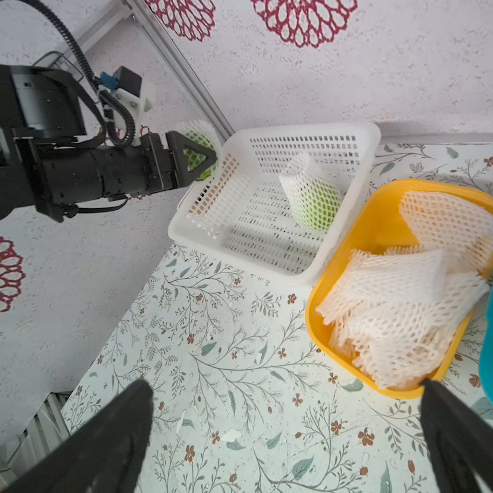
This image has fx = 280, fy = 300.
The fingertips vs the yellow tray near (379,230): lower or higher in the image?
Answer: Lower.
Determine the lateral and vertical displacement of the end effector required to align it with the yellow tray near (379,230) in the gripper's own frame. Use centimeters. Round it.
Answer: 14 centimeters right and 8 centimeters down.
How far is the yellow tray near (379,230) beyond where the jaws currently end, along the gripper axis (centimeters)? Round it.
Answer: 32 centimeters.
